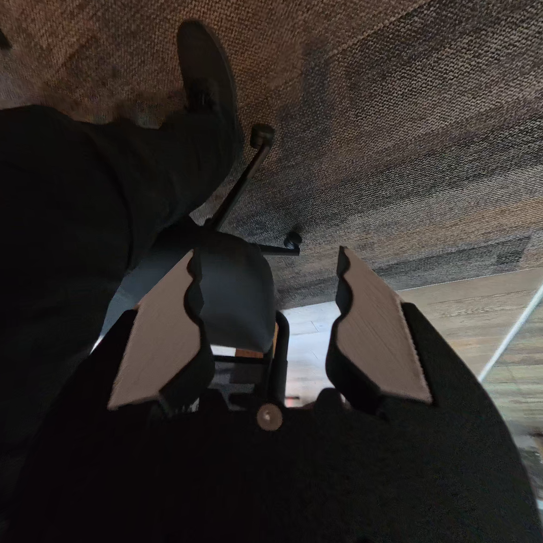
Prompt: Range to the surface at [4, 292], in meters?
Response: 0.142 meters.

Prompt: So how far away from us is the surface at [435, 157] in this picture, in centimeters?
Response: 64.4 centimeters.

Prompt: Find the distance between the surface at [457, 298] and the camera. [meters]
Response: 1.117 meters.

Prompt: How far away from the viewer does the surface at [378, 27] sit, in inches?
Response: 18.3 inches.

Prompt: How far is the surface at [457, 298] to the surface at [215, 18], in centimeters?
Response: 138.1 centimeters.

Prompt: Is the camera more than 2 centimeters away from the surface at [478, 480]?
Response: Yep.

